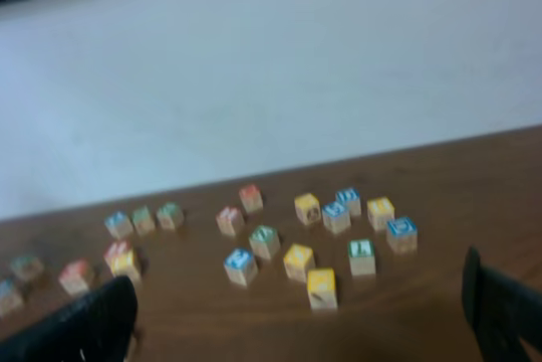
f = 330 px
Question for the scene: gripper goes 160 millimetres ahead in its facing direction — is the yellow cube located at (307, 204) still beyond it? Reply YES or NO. YES.
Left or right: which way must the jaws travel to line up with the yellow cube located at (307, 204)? right
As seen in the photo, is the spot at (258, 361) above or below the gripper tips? Below.
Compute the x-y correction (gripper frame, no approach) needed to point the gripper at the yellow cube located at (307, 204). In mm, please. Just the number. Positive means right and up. [21, -171]
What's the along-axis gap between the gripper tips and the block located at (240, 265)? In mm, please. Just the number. 258
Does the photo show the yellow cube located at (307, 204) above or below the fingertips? Above.
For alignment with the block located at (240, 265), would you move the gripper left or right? left
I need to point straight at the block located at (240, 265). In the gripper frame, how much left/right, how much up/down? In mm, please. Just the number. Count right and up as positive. [-67, -200]
